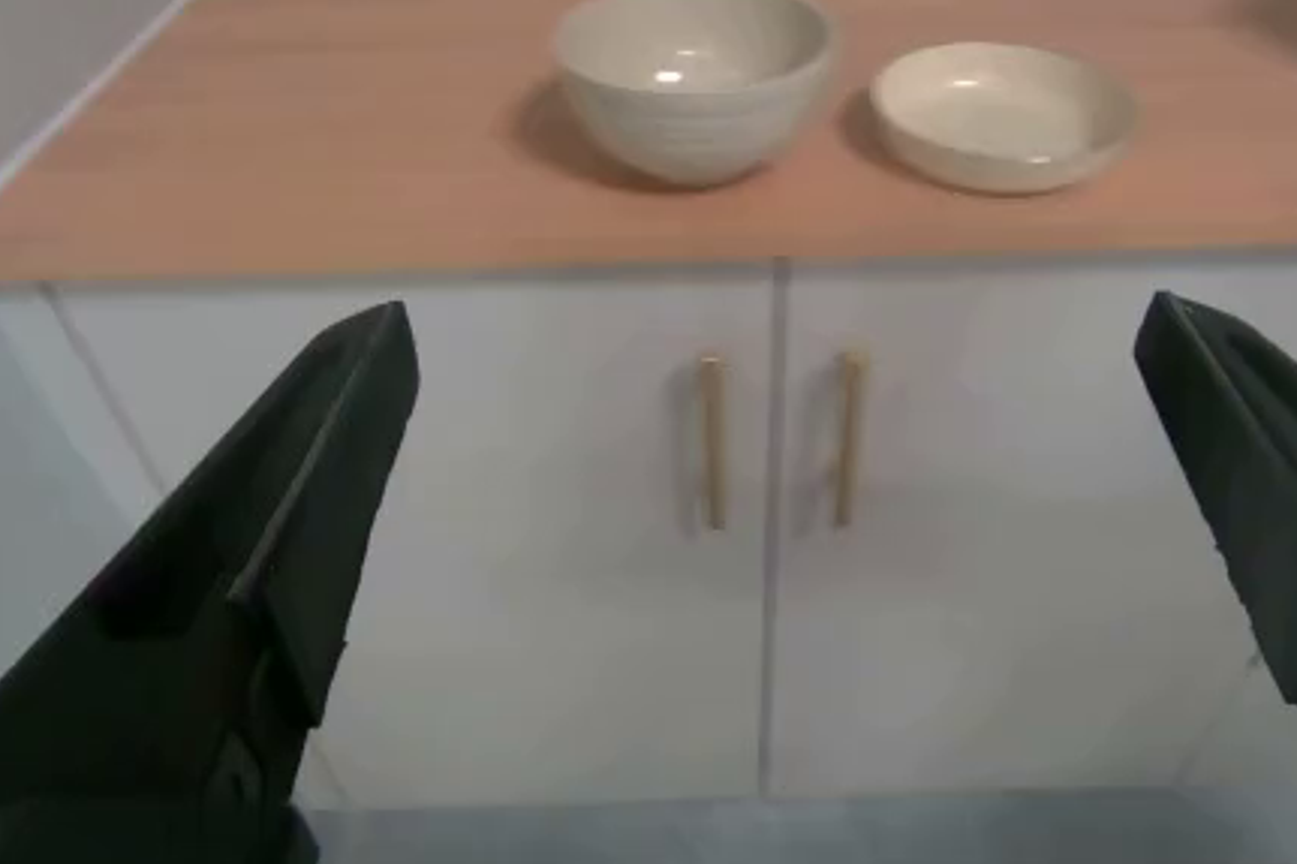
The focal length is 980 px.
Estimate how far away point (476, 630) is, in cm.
74.8
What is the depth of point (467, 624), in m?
0.745
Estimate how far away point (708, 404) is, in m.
0.561
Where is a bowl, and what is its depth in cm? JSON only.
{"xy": [696, 58], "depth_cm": 55.2}
